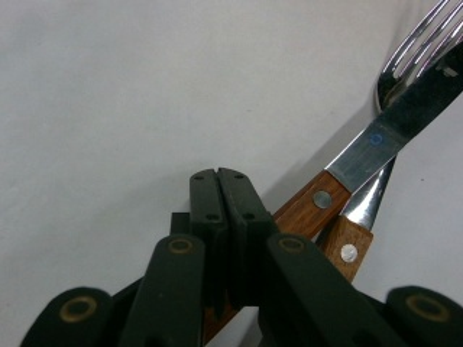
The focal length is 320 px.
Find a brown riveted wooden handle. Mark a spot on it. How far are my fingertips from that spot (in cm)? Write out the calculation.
Where the fingertips would meet: at (217, 194), depth ≈ 11.4 cm
Brown riveted wooden handle: at (347, 233), depth ≈ 10.3 cm
Forward = object depth - fingertip depth = 10.3 - 11.4 = -1.1 cm
Right of the fingertips ≈ 4.2 cm
Down from the fingertips ≈ 1.2 cm
Total distance = √(forward² + right² + down²) = √((-1.1)² + 4.2² + 1.2²) = 4.5 cm
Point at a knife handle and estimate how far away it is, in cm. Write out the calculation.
Pixel: (316, 206)
Edges: (297, 193), (325, 223)
Apparent span = √((325 - 297)² + (223 - 193)²) = 41 px
Real span ≈ 1.3 cm
Depth = focal length × real span / apparent span = 320 × 1.3 / 41 = 10.1 cm
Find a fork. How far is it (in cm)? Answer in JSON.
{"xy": [447, 25], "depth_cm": 13.4}
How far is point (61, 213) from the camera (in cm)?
10.3
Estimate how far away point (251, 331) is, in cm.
10.6
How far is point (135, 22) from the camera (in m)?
0.116
